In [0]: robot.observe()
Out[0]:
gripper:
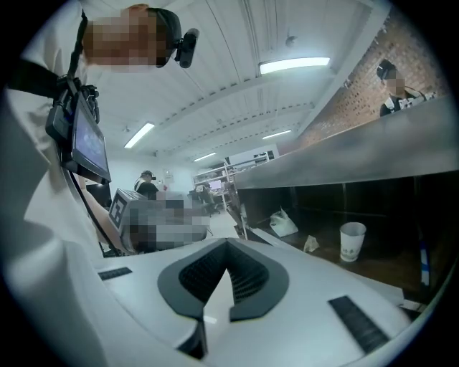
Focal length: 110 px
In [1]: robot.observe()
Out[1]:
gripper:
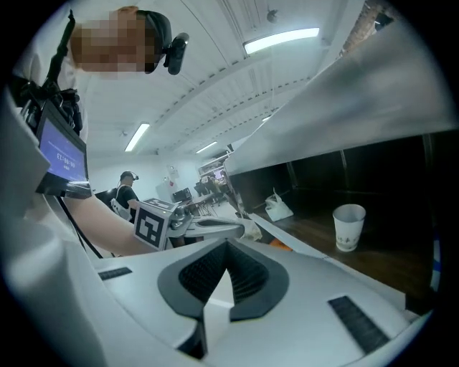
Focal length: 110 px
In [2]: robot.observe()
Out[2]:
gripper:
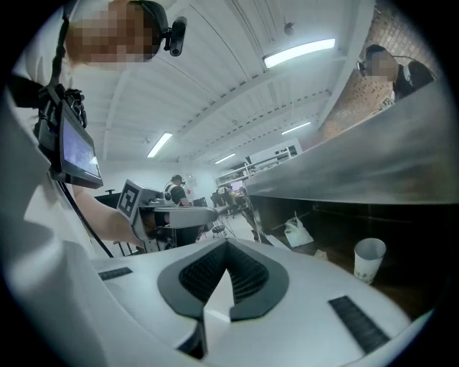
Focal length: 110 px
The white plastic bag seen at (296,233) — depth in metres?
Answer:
approximately 0.37 m
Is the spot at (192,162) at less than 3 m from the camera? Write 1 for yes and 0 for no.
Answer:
0
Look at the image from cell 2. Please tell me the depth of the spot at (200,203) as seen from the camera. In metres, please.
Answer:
approximately 3.16 m
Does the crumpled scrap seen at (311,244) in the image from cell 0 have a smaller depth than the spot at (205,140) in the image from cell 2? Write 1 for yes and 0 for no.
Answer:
1
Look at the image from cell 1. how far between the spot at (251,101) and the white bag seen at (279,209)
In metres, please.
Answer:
approximately 3.21 m
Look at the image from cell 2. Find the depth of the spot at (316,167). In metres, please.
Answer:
approximately 0.13 m
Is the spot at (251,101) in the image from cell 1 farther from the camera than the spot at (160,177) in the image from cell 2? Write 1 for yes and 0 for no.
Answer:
0
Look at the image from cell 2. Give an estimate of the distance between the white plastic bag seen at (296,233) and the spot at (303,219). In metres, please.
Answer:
approximately 0.23 m
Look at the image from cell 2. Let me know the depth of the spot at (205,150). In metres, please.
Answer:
approximately 3.84 m
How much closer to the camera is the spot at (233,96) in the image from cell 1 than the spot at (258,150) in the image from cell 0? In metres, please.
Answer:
1.81 m
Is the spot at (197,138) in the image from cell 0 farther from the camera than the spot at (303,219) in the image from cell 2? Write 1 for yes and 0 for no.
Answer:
1
